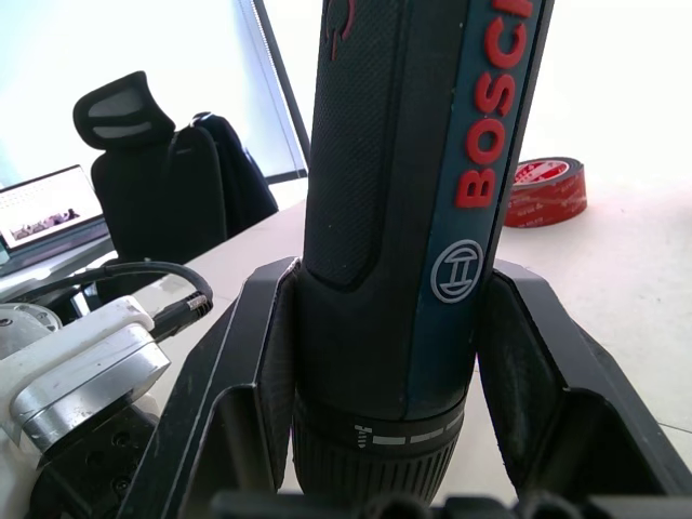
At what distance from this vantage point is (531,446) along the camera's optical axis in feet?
0.208

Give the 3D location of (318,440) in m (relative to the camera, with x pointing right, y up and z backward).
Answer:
(-0.006, -0.038, -0.087)

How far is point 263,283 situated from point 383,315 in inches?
0.95

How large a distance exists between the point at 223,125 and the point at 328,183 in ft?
3.562

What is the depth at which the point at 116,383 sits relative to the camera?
0.328 feet

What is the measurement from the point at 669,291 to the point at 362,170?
34.6 cm

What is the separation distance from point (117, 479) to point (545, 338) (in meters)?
0.124

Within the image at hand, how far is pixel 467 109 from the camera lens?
61 millimetres

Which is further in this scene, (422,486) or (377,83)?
(422,486)

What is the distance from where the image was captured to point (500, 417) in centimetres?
7.5

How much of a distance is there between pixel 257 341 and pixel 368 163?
32 mm

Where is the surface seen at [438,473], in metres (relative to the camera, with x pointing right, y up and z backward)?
(0.020, -0.047, -0.090)

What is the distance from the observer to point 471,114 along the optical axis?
6.1 cm

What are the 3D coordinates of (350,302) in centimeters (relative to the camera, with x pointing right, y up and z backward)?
(0.1, -0.8, -7.2)

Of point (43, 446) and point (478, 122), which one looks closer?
point (478, 122)

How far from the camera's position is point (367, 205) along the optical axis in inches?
2.60

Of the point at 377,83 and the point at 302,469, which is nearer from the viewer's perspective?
the point at 377,83

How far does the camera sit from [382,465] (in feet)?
0.271

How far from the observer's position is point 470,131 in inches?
2.44

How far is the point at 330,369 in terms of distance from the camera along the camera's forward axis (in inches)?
3.08

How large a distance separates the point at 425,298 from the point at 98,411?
8.3cm
